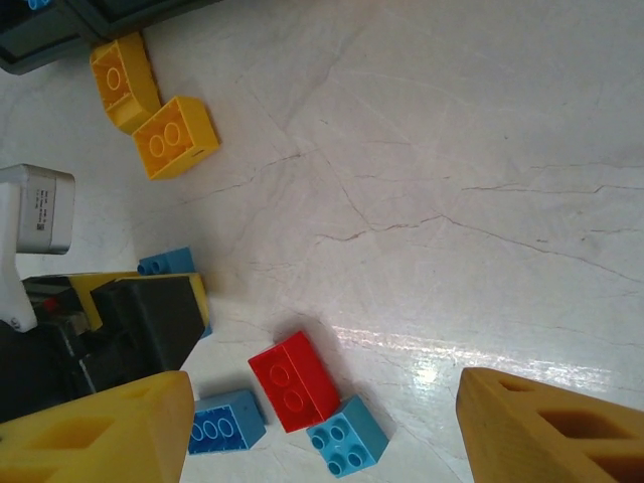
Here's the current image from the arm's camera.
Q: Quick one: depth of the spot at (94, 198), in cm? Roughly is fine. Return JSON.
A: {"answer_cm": 32}
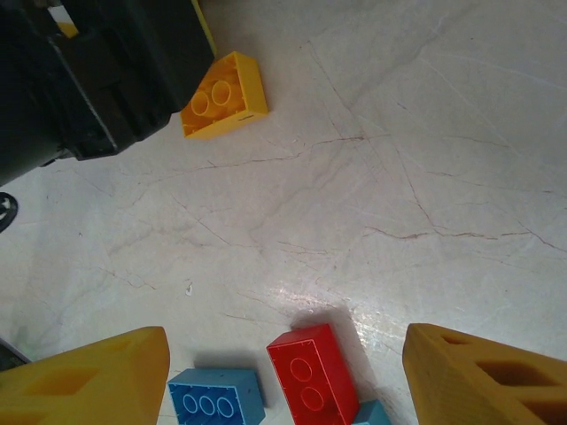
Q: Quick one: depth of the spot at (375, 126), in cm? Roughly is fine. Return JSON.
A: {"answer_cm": 17}
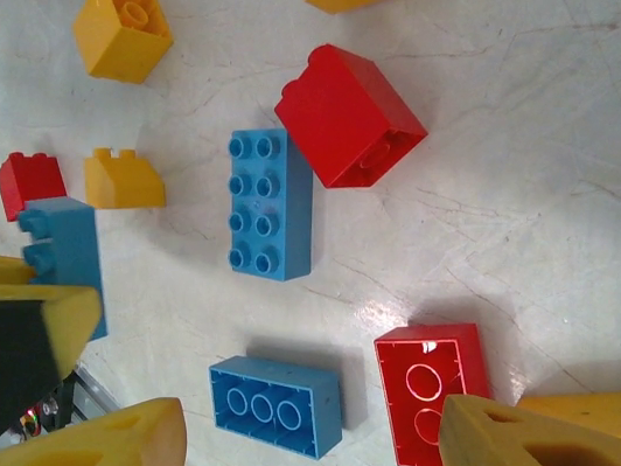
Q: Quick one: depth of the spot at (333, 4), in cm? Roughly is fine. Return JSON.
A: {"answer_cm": 17}
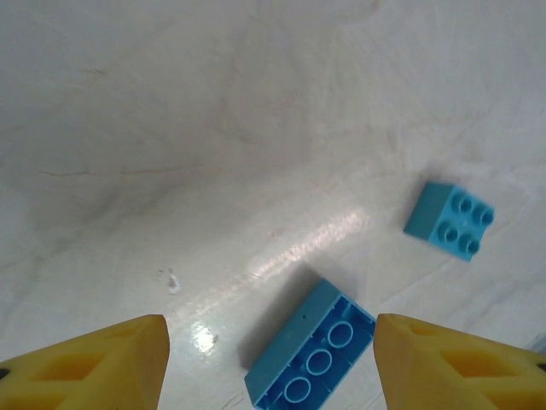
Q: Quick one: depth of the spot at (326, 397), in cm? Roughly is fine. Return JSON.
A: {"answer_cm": 16}
